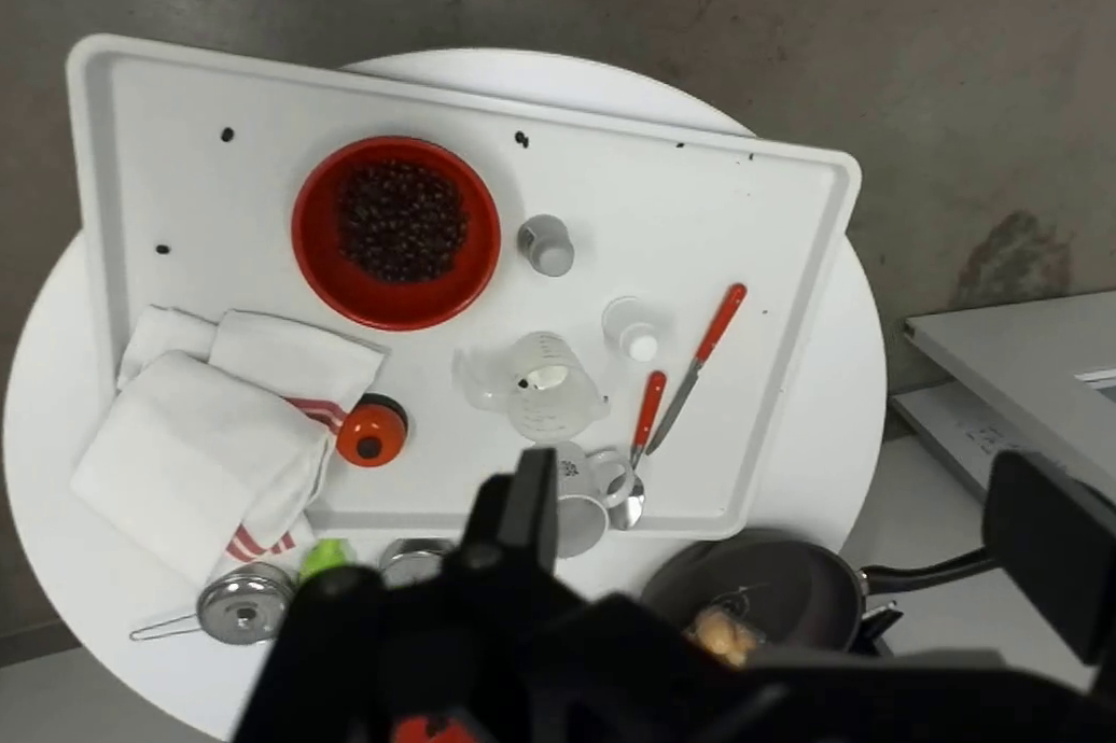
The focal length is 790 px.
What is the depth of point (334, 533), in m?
0.810
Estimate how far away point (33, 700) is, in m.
1.587
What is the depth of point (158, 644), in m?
0.857
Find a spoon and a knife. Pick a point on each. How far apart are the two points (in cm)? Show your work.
Spoon: at (646, 414), depth: about 82.6 cm
Knife: at (701, 355), depth: about 80.8 cm
Difference across the image: about 8.2 cm
Depth difference = 82.6 - 80.8 = 1.8 cm
Distance = sqrt(difference across the image^2 + depth difference^2) = sqrt(8.2^2 + 1.8^2) = 8.4 cm
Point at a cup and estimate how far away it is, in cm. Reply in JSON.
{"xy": [574, 481], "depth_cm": 80.2}
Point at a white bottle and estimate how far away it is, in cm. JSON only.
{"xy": [632, 325], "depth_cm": 75.0}
